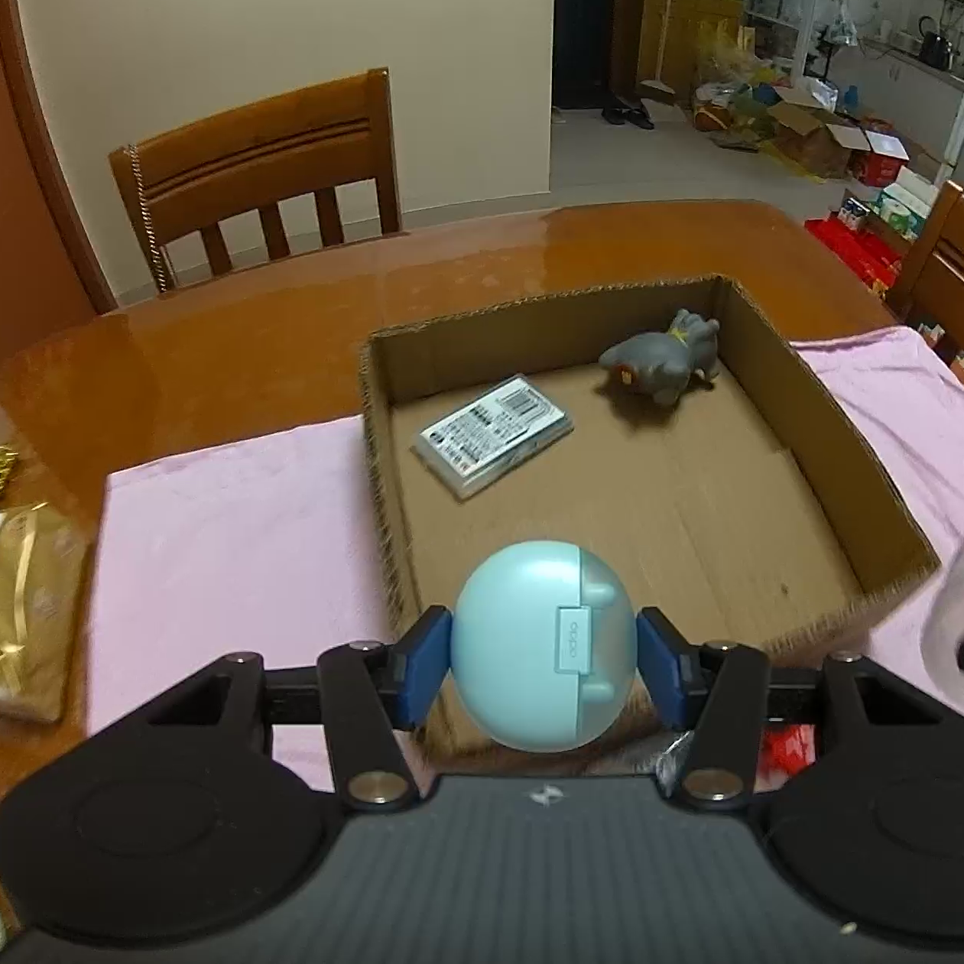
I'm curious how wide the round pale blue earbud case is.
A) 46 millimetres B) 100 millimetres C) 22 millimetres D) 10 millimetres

A)

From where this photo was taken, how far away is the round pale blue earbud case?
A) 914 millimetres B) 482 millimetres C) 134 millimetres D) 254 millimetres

C)

